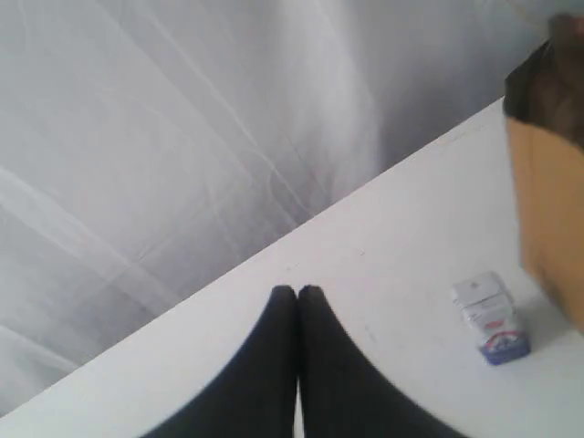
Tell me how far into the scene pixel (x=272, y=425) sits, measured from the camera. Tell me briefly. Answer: From the lens, pixel (x=272, y=425) is about 6.1 cm away.
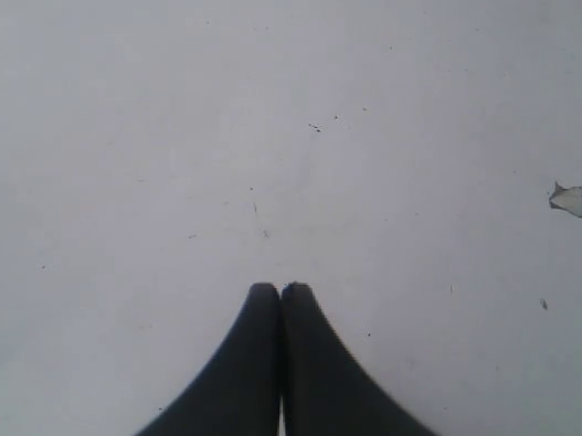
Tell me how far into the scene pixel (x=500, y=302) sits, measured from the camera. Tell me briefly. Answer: From the lens, pixel (x=500, y=302) is about 25.3 cm away.
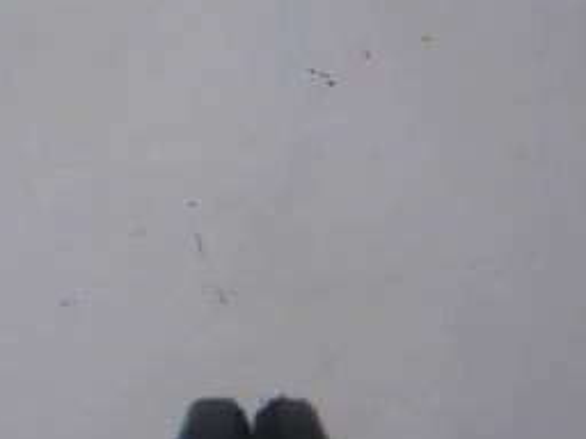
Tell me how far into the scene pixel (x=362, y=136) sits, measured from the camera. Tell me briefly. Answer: From the lens, pixel (x=362, y=136) is about 28.8 cm away.
